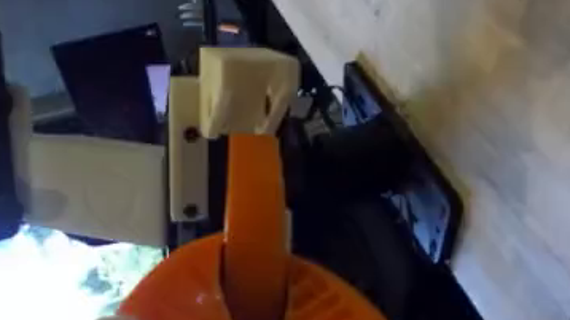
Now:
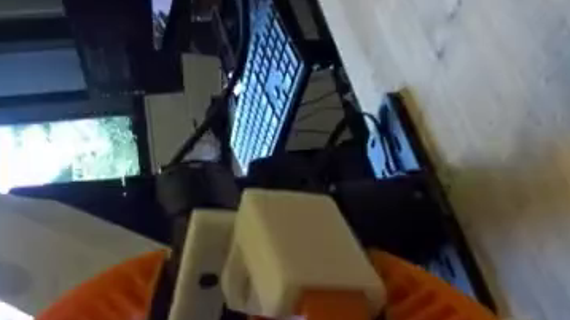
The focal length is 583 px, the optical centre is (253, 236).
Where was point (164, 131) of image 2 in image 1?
hidden
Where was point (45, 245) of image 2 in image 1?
[79, 170]
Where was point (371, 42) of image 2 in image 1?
[328, 30]
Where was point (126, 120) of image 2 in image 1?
hidden
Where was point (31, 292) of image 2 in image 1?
[72, 212]
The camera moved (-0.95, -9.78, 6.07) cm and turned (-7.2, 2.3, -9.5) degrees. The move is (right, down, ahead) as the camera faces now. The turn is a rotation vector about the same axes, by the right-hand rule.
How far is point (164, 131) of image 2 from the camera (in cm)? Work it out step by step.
Same point in image 1: hidden, so can't triangulate
Depth by eye: about 268.2 cm
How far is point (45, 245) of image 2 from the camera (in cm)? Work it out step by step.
Same point in image 1: (79, 170)
Lens distortion: small
Corrected for the turn = (79, 170) rotated by (7.2, -2.3, 9.5) degrees = (68, 62)
Parallax in y = 62 - 245 = -183 px
Pixels from centre = 62 - 236 = -174 px
Depth = (focal length * move down - pixels from centre * move ahead) / parallax = (583 * (-9.78) - (-174) * 6.07) / (-183) = (-5701.74 - (-1056.18)) / (-183) = -4645.56 / (-183) = 25.4 cm
